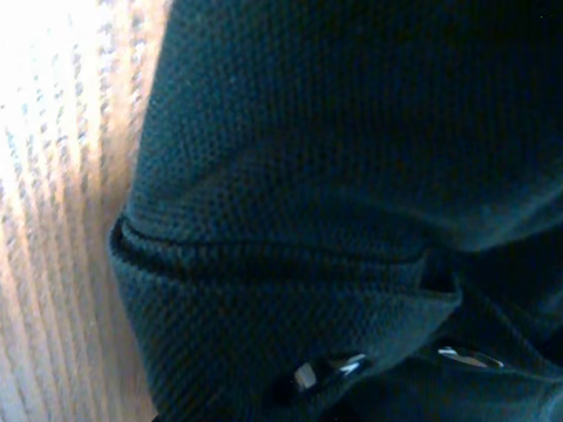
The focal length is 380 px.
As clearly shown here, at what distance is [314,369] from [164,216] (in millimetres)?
37

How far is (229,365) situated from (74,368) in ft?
0.174

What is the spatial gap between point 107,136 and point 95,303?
4.0 centimetres

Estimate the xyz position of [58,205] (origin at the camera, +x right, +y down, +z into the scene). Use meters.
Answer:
(-0.039, -0.001, 0.064)

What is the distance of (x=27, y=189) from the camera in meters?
0.060

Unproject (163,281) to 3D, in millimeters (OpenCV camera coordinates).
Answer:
(-19, 11, 59)

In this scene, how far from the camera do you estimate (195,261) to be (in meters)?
0.059

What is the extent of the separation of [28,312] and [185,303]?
0.041 meters

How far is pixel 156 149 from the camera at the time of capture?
61 mm

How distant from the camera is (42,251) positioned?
0.223ft

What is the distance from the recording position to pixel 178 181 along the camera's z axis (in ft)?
0.202

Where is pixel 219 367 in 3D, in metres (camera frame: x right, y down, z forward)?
(-0.010, 0.026, 0.063)

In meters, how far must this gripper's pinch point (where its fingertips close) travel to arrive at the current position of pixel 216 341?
0.036

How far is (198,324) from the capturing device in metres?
0.060

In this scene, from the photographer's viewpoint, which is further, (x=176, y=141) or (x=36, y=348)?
(x=36, y=348)

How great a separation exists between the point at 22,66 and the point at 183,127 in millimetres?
23

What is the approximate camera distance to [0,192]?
0.192 ft

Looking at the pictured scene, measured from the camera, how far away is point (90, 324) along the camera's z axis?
84 mm

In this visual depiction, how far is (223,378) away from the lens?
6.4cm

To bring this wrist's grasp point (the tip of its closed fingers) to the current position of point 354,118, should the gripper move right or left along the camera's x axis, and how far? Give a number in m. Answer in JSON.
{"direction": "right", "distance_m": 0.019}

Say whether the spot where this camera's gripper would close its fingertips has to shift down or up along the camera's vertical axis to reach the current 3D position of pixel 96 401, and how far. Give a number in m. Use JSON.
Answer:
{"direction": "down", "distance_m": 0.020}

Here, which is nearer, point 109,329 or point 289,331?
point 289,331

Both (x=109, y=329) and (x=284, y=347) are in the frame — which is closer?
(x=284, y=347)

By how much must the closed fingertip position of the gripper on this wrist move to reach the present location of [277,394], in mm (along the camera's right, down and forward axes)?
(6, -2, -29)
